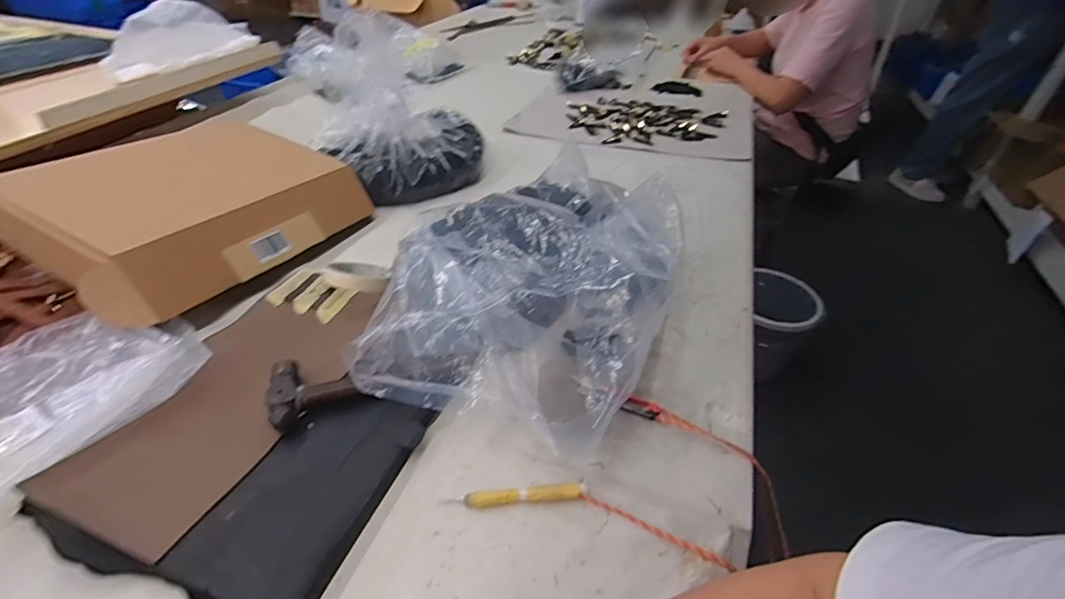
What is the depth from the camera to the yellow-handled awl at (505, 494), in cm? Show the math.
Opposite edges: (442, 502), (586, 488)
Physical size parallel to the image plane ≈ 12.6 cm
Size in the image = √((586 - 442)² + (502 - 488)²) = 145 px
Focal length ≈ 490 px
Distance from the camera = focal length × physical size / size in the image = 490 × 12.6 / 145 = 42.6 cm
